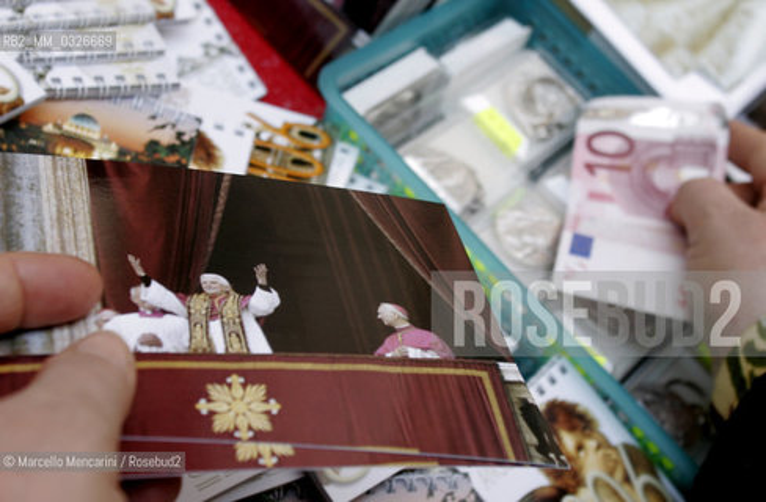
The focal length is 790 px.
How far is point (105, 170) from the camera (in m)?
0.164
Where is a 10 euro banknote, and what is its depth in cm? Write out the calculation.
Position in the image: (636, 198)
Edges: (609, 301), (661, 99)
Span in pixels = √((661 − 609)² + (301 − 99)²) = 209 px
Physical span ≈ 6.7 cm
Depth = focal length × physical span / span in pixels = 790 × 6.7 / 209 = 25.3 cm
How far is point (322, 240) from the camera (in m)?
0.169
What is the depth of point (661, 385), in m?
0.248
